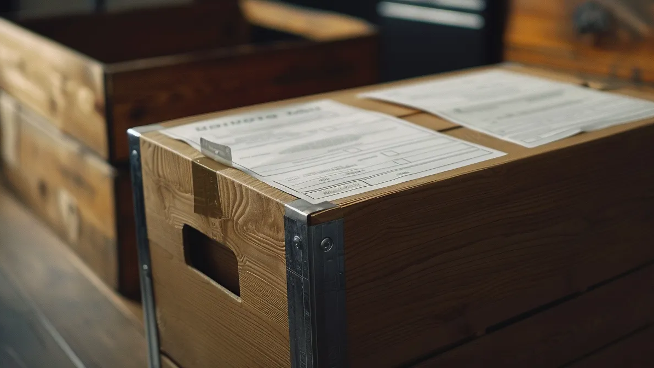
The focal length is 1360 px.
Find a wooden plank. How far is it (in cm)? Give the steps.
Location: (229, 90)
Edge pixels: (111, 104), (374, 53)
Size in the image = √((374 − 111)² + (104 − 53)²) = 268 px
Actual size ≈ 32.0 cm
Distance from the camera = focal length × actual size / size in the image = 1360 × 32.0 / 268 = 162.4 cm
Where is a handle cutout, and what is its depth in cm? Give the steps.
Location: (211, 259)
Edge pixels: (183, 230), (240, 287)
Size in the image = √((240 − 183)² + (287 − 230)²) = 81 px
Actual size ≈ 7.0 cm
Distance from the camera = focal length × actual size / size in the image = 1360 × 7.0 / 81 = 117.5 cm
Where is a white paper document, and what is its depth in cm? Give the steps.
Location: (332, 147)
Edge pixels: (164, 132), (503, 153)
Size in the image = √((503 − 164)² + (153 − 132)²) = 340 px
Actual size ≈ 28.9 cm
Distance from the camera = focal length × actual size / size in the image = 1360 × 28.9 / 340 = 115.6 cm
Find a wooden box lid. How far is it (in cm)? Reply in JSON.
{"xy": [423, 122], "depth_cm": 123.7}
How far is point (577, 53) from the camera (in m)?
1.753
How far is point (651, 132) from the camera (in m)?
1.216
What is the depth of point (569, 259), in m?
1.191
